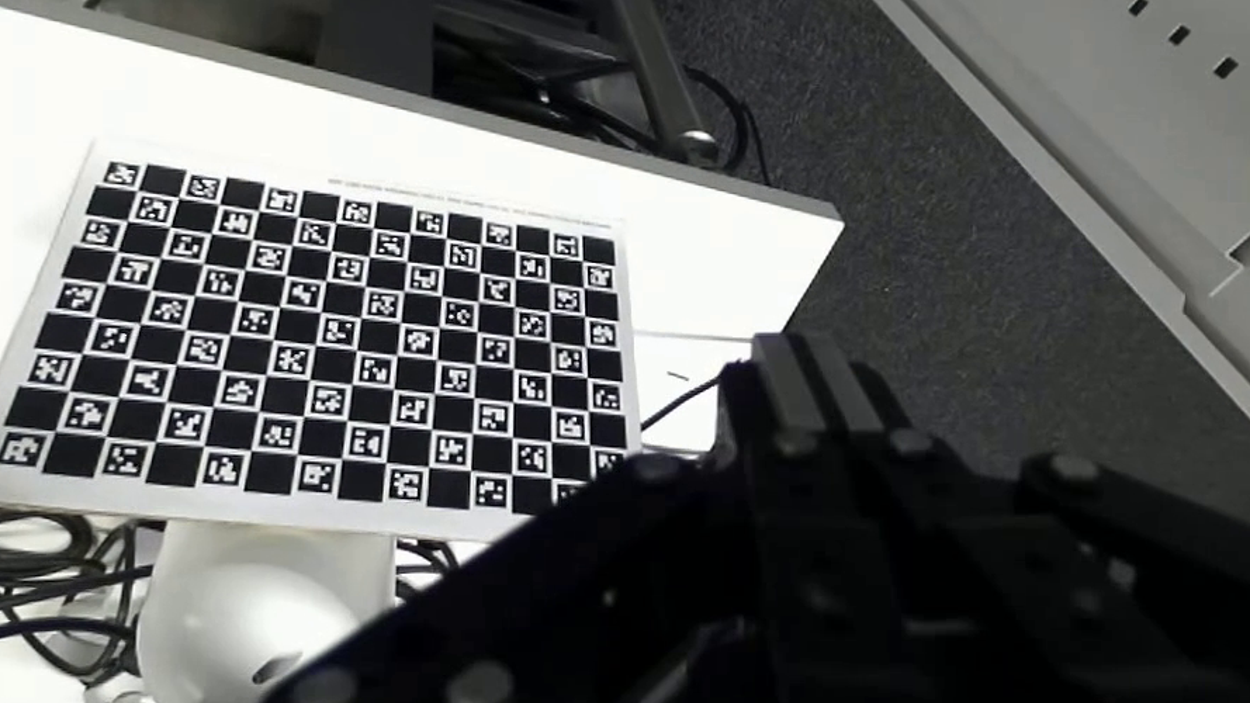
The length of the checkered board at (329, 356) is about 11.7 inches.
